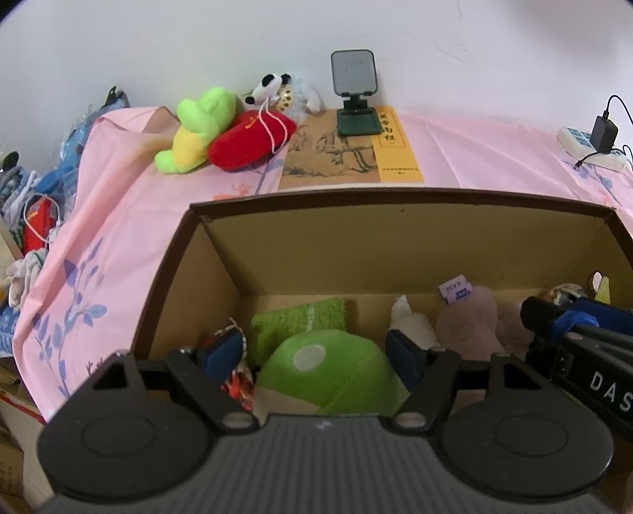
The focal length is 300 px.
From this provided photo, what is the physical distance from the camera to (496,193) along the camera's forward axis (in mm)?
167

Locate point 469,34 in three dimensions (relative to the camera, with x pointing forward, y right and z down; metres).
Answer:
(0.356, 0.254, -0.408)

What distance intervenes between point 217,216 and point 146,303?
2.96 inches

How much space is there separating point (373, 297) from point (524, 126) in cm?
52.8

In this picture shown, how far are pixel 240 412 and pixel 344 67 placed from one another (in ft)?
1.580

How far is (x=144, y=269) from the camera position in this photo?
1.004 feet

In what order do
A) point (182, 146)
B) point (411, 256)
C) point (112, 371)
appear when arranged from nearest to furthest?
point (112, 371), point (411, 256), point (182, 146)

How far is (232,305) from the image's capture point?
0.226m

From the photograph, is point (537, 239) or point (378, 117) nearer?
point (537, 239)

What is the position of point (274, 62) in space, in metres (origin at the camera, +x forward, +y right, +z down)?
(0.433, -0.093, -0.361)

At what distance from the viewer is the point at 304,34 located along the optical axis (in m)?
0.393

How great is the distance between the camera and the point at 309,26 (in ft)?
1.247

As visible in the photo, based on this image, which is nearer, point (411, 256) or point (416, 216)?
point (416, 216)

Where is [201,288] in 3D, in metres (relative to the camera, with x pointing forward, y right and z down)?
(0.181, -0.082, 0.017)

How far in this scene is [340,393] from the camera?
4.28 inches

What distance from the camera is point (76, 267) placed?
1.074 ft

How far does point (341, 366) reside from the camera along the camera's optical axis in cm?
11.7

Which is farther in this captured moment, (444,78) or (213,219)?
(444,78)

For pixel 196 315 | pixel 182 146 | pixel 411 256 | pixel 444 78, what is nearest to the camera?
pixel 196 315

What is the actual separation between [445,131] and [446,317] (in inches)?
15.22

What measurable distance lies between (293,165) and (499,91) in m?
0.439

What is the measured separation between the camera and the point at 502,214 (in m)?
0.173

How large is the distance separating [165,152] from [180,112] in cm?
9.1
